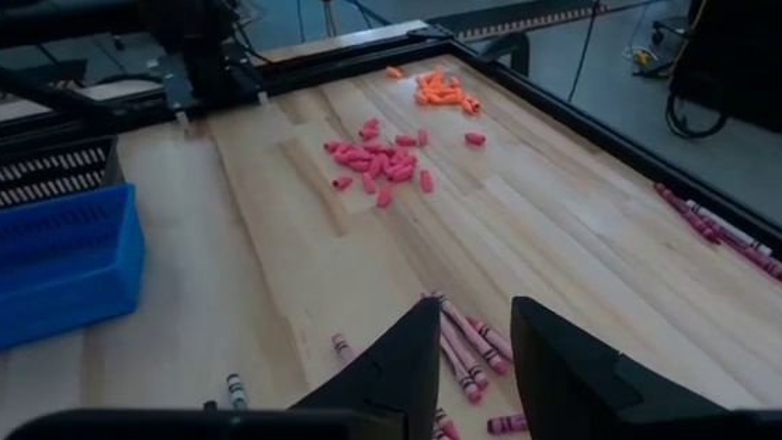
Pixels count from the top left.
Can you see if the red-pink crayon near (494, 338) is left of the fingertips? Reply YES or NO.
NO
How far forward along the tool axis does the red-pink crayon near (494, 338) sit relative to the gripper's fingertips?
7.3 inches
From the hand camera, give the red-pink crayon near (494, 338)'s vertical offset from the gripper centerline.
down: 5.1 inches
